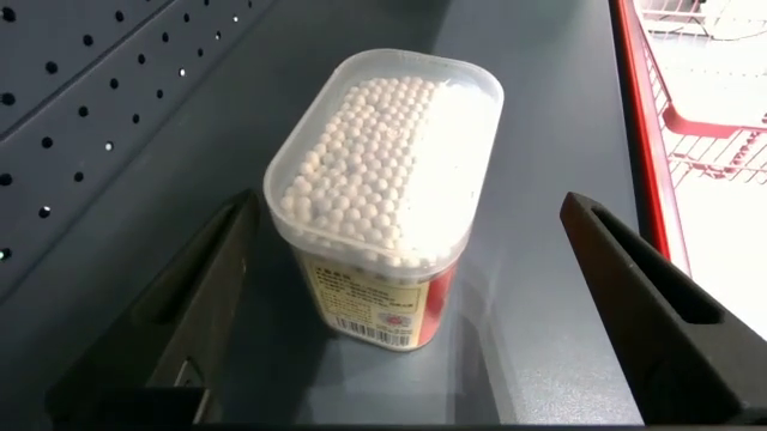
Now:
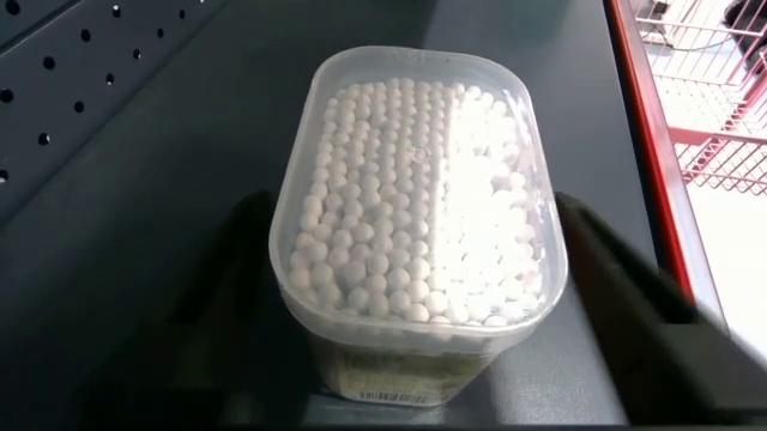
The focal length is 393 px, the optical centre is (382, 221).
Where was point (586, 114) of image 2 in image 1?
[583, 116]
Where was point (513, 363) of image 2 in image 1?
[497, 336]
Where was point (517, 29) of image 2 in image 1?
[523, 36]
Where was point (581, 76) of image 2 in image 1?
[582, 79]
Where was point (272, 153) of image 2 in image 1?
hidden
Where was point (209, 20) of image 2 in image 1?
[242, 38]
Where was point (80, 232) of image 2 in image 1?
[137, 223]
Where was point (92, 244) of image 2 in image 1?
[147, 233]
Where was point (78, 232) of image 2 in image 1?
[136, 223]
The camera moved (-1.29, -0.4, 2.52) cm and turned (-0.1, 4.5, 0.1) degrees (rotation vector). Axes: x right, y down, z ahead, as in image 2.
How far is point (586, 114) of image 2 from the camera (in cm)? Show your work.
Match in image 1: (583, 116)
Lens distortion: small
Without the rotation = (583, 116) rotated by (0.1, -4.5, -0.1) degrees = (545, 119)
Shift in x = 545 - 586 = -41 px
Pixels from centre = 545 - 382 = 163 px
Depth = (focal length * move right - pixels from centre * move ahead) / shift = (393 * (-1.29) - 163 * 2.52) / (-41) = (-506.97 - 410.76) / (-41) = -917.73 / (-41) = 22.4 cm
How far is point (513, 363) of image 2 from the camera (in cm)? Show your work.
Match in image 1: (497, 336)
Lens distortion: small
Without the rotation = (497, 336) rotated by (0.1, -4.5, -0.1) degrees = (464, 333)
Shift in x = 464 - 513 = -49 px
Pixels from centre = 464 - 382 = 82 px
Depth = (focal length * move right - pixels from centre * move ahead) / shift = (393 * (-1.29) - 82 * 2.52) / (-49) = (-506.97 - 206.64) / (-49) = -713.61 / (-49) = 14.6 cm
